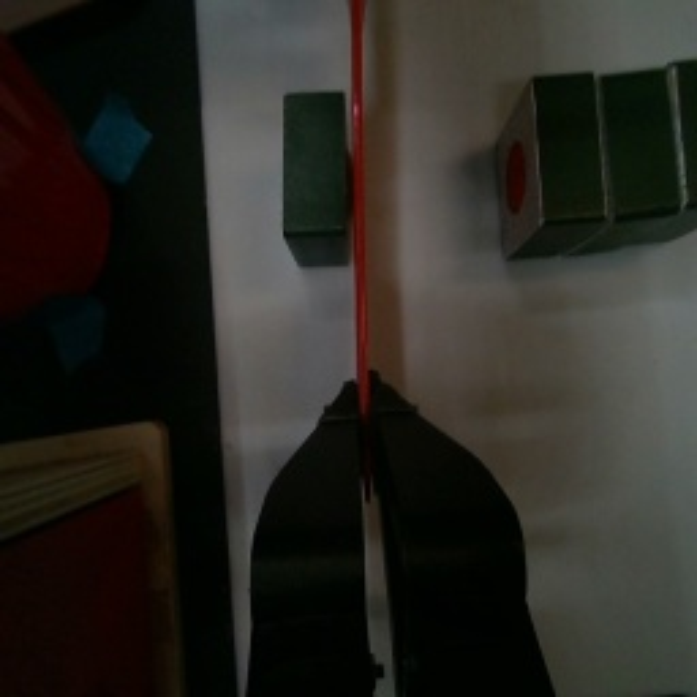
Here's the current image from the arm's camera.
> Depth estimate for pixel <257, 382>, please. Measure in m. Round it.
0.17 meters.
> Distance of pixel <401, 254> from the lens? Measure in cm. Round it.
17 centimeters.
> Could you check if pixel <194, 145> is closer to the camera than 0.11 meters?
No.
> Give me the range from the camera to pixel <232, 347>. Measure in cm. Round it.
17 centimeters.
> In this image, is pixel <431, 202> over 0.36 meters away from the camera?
No.
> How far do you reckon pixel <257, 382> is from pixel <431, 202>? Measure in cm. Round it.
9 centimeters.
